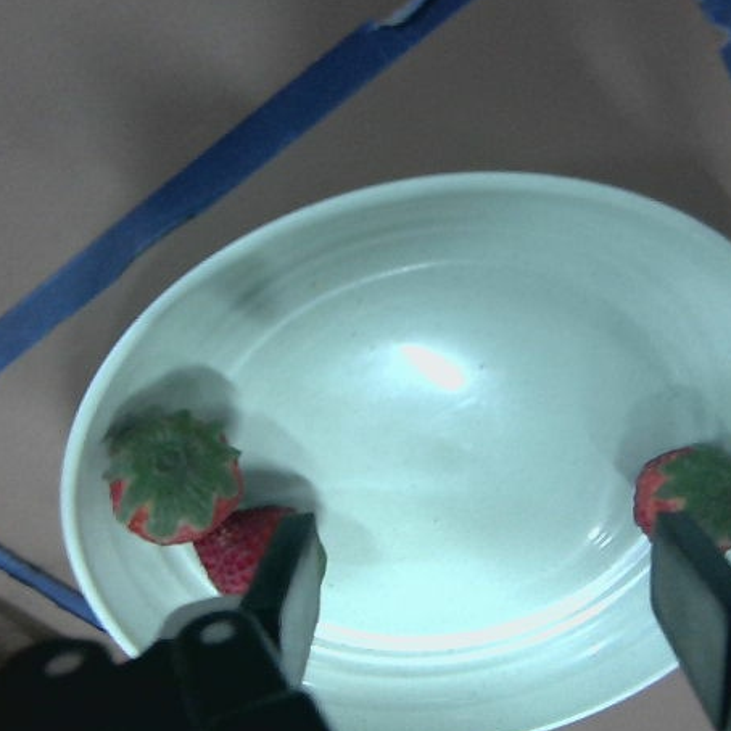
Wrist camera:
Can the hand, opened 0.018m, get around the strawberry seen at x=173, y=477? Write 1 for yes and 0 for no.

0

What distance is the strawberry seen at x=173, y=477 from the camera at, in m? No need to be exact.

The strawberry seen at x=173, y=477 sits about 0.18m away.

